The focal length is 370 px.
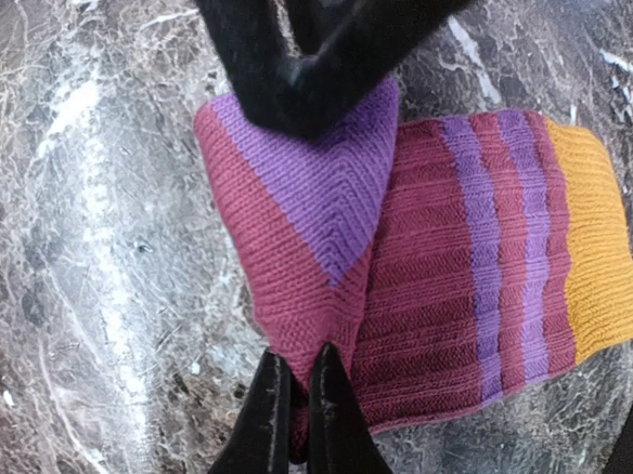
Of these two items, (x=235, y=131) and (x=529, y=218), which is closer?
(x=235, y=131)

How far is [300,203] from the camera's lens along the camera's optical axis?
0.247 ft

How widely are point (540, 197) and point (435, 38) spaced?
63 mm

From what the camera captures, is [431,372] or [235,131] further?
[431,372]

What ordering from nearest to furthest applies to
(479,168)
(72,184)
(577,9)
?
(72,184) < (479,168) < (577,9)

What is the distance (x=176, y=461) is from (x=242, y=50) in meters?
0.106

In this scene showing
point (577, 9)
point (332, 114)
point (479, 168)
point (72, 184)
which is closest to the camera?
point (332, 114)

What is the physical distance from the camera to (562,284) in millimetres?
107

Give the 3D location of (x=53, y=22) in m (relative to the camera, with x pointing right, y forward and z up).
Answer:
(-0.081, 0.082, 0.068)

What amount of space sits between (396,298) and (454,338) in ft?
0.072

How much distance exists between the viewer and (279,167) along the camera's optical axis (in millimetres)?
75

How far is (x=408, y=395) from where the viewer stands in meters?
0.094

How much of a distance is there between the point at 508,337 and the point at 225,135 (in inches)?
3.88

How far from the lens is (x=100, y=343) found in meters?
0.086

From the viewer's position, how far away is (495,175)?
0.106 metres

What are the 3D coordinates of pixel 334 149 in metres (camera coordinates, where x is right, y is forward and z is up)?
(0.004, 0.074, 0.018)

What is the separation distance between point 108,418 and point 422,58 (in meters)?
0.144

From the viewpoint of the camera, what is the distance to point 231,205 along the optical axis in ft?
0.256

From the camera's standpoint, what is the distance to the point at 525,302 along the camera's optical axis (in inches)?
4.07

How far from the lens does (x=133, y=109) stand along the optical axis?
0.088 m

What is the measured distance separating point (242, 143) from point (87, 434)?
0.308 feet

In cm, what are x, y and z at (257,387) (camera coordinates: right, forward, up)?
(-1.0, 6.2, -2.7)
